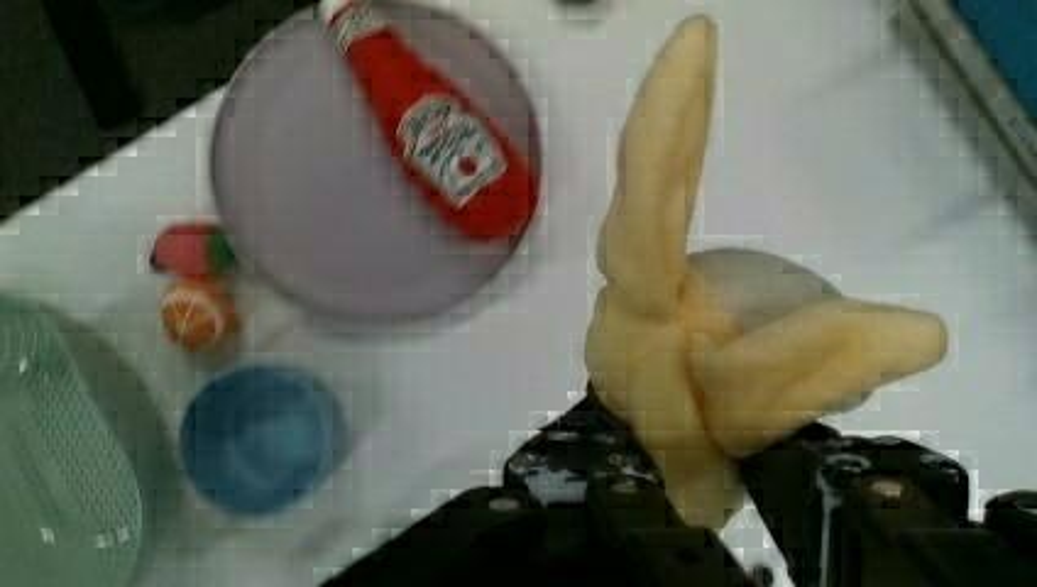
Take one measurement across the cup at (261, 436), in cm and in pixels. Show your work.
Real size ≈ 10.1 cm
Opposite edges: (230, 373), (293, 500)
Apparent size = √((293 - 230)² + (500 - 373)²) = 142 px
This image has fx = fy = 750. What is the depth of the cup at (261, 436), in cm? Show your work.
Distance from the camera = focal length × real size / apparent size = 750 × 10.1 / 142 = 53.3 cm
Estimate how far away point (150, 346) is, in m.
0.54
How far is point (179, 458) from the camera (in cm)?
52.9
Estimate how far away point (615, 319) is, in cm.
16.1
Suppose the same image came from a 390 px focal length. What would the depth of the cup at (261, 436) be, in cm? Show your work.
Distance from the camera = focal length × real size / apparent size = 390 × 10.1 / 142 = 27.7 cm
